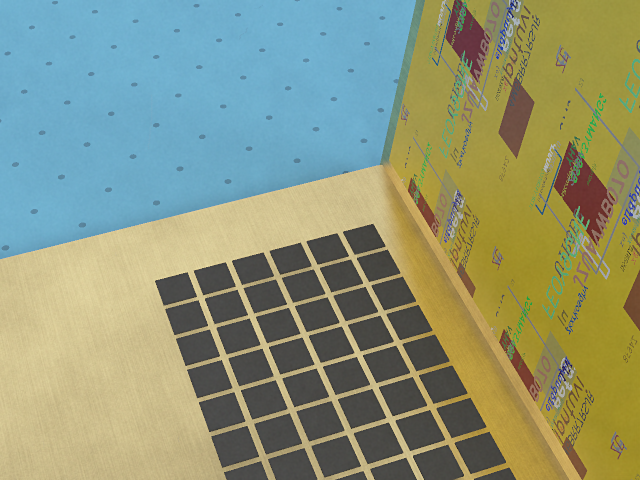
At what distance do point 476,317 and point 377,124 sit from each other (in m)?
0.160

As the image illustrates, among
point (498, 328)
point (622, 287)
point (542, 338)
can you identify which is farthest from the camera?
point (498, 328)

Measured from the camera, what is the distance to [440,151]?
56.5 cm

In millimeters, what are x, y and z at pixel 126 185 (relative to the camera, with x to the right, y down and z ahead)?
(-102, -29, 640)

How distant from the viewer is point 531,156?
0.489 meters

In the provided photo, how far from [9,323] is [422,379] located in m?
0.190

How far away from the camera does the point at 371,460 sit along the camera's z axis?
1.648ft

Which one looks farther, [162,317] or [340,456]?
[162,317]

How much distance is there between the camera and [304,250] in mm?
587

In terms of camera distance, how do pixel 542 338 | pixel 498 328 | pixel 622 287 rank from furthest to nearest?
pixel 498 328 > pixel 542 338 > pixel 622 287

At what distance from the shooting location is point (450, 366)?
0.537m

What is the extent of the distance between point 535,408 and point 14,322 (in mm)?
238

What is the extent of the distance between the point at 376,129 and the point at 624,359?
26.0 centimetres

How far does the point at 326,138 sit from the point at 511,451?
22.8 centimetres

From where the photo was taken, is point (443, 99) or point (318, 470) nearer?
point (318, 470)

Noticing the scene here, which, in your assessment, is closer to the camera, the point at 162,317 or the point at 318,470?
the point at 318,470

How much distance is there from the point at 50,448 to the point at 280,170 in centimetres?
20.8

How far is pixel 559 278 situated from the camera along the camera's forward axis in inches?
18.95

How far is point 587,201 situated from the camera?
17.91 inches

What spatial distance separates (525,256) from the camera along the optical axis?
50.4 cm

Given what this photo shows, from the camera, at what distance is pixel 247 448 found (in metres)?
0.507

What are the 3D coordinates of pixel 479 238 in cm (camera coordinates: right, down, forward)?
(7.1, -0.1, 54.0)

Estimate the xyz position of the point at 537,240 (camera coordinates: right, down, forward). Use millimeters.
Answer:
(88, 0, 493)
